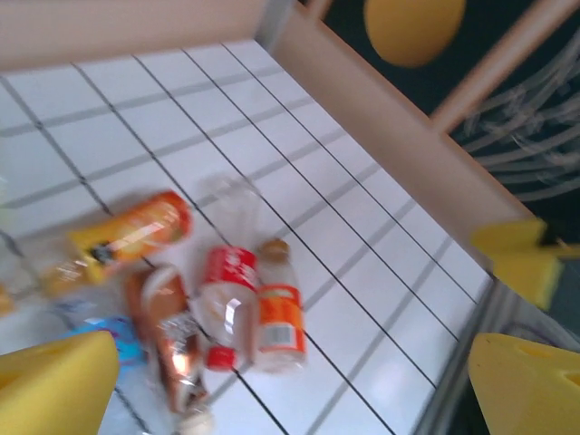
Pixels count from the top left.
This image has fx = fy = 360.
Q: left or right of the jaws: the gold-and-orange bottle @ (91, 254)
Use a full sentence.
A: With the gripper as reference, the gold-and-orange bottle @ (91, 254) sits to the left.
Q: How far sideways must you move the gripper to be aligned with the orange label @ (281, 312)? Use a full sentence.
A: The left/right gap between the gripper fingers and the orange label @ (281, 312) measures 10 millimetres to the left.
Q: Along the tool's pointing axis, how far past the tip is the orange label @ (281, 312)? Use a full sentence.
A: Measured along the approach axis, the fingertips are short of the orange label @ (281, 312) by 234 millimetres.
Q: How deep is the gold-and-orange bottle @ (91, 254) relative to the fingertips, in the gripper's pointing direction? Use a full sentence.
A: Depth-wise, along the approach, the gold-and-orange bottle @ (91, 254) lies in front of the fingers by 220 millimetres.
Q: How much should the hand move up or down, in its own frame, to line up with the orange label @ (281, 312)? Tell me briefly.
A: It's 190 millimetres down.
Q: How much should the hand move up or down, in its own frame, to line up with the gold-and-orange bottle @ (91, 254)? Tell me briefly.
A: Move 108 millimetres down.
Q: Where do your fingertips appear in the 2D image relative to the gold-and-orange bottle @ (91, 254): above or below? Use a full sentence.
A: In the 2D image, the fingertips are below the gold-and-orange bottle @ (91, 254).
